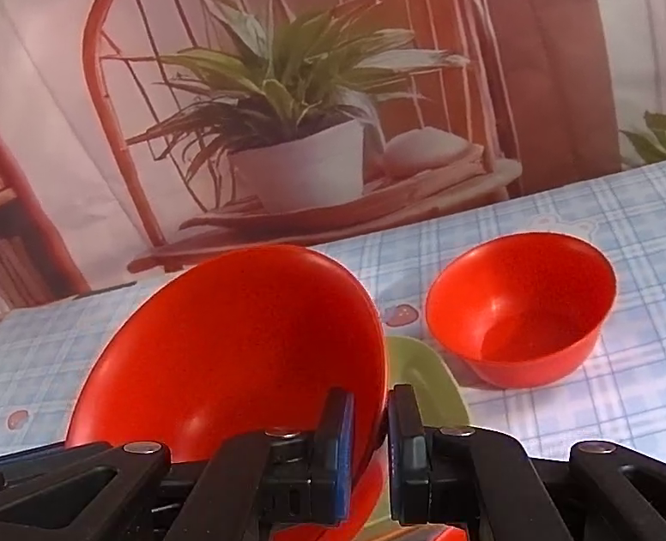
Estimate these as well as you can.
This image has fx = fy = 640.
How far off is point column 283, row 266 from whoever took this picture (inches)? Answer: 7.6in
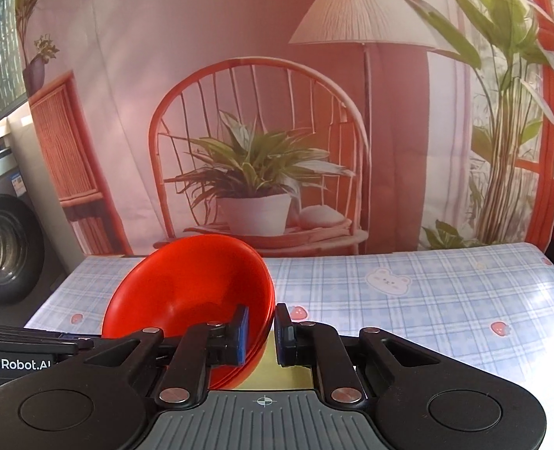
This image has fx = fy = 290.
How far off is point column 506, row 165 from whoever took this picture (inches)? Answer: 17.3in
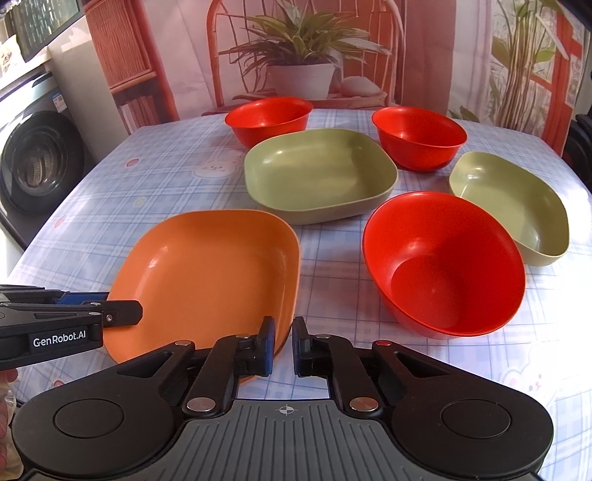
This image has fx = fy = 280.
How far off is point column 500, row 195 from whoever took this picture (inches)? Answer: 9.5in
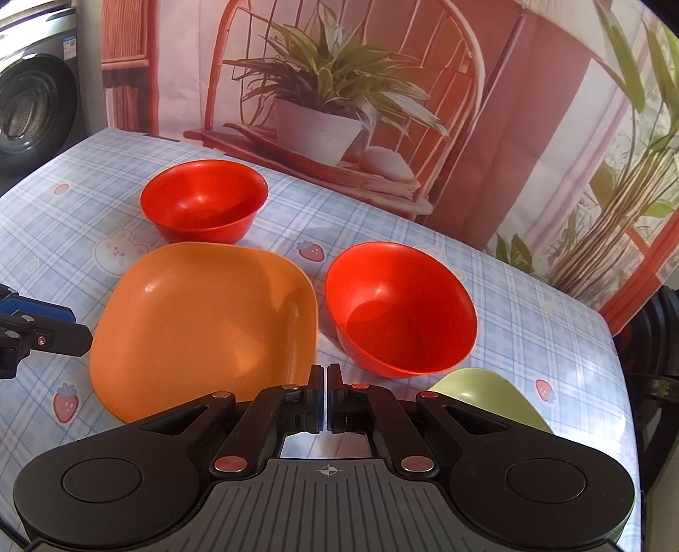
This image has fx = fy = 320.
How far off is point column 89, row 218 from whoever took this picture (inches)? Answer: 10.9in
